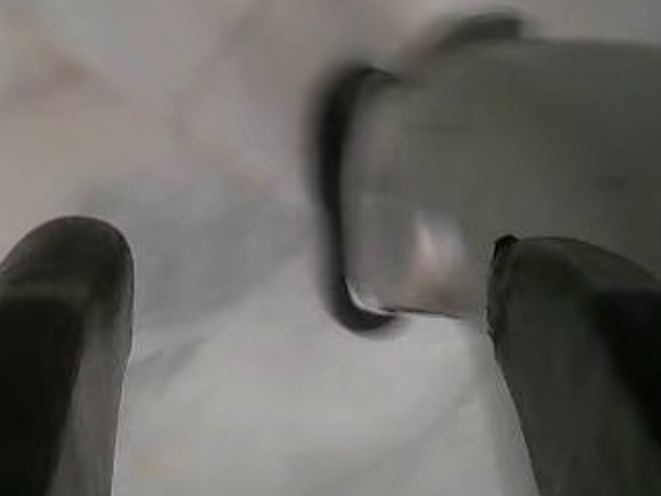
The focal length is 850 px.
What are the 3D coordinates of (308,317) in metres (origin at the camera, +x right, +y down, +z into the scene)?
(-0.018, 0.053, 0.655)

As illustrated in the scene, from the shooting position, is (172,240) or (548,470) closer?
(548,470)

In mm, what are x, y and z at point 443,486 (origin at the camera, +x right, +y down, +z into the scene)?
(88, 190, 704)

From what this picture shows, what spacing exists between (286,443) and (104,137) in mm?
280

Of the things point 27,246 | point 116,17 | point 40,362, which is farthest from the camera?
point 116,17

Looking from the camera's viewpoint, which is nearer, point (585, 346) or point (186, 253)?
point (585, 346)

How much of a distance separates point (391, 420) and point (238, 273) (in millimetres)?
170

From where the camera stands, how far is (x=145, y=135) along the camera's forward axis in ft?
1.998

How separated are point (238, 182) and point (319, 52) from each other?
0.113m

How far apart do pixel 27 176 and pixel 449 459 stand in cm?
39.7

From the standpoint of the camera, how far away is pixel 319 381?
2.200 feet

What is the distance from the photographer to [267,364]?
2.176 ft

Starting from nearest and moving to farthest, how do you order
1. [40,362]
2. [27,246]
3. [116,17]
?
[40,362] < [27,246] < [116,17]

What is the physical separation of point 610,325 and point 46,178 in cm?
58.7

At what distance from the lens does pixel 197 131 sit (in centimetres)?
61.1

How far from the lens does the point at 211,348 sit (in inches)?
25.84

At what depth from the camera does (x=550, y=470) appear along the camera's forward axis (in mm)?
92

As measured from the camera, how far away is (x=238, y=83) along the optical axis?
605 mm

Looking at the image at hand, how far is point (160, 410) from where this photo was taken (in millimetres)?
667

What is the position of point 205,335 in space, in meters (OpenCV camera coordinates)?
(-0.097, 0.068, 0.653)

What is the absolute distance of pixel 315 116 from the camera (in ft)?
2.020

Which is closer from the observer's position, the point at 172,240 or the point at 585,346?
the point at 585,346

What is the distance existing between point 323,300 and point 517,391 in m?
0.550
